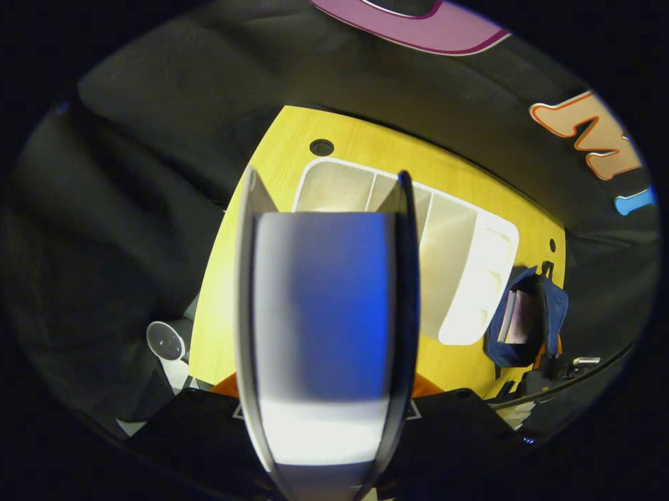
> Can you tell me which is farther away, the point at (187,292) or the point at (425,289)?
The point at (187,292)
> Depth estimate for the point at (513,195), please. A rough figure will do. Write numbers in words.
Fifty-one centimetres
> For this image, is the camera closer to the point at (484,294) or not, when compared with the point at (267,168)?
Yes
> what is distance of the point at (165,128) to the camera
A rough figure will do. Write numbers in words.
Twenty-nine centimetres
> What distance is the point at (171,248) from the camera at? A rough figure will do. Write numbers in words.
Sixty-two centimetres
